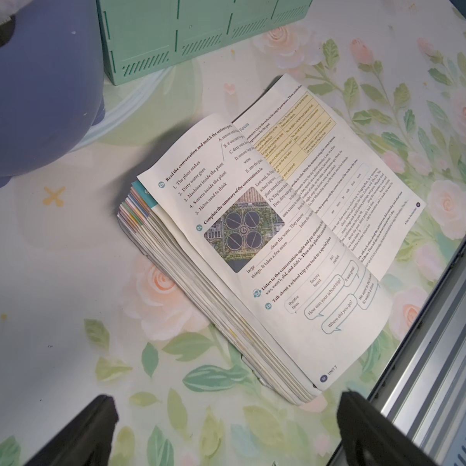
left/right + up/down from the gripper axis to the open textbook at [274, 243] 4.1 cm to the right; 2.5 cm down
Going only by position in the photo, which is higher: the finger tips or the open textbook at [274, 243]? The open textbook at [274, 243]
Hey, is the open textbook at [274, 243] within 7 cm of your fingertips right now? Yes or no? No
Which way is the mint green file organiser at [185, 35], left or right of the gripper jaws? Left
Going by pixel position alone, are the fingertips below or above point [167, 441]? Above
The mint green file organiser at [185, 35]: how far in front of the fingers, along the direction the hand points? Approx. 28.9 cm
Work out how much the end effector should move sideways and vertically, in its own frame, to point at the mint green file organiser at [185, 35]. 4.9 cm to the left; 14.7 cm up
